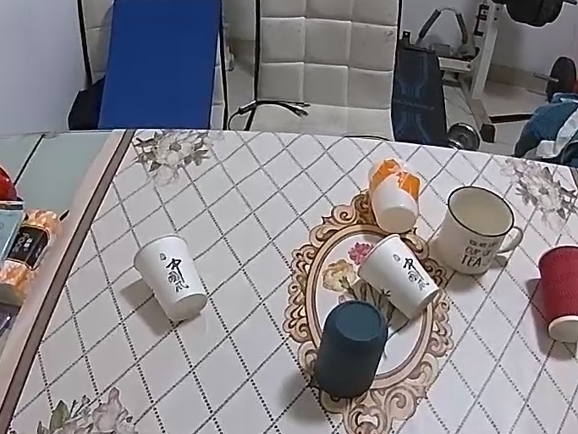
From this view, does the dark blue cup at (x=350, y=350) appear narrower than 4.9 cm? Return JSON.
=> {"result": false}
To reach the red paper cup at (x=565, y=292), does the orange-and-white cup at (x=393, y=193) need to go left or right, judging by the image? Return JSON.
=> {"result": "right"}
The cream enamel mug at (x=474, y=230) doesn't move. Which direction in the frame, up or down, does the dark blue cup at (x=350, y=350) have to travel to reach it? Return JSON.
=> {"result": "up"}
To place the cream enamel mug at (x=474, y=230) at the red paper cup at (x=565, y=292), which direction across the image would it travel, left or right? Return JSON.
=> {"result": "right"}
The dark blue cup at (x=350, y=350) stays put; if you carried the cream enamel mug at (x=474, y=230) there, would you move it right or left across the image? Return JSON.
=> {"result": "left"}
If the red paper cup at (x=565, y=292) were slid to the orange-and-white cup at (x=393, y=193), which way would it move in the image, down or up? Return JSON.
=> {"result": "up"}
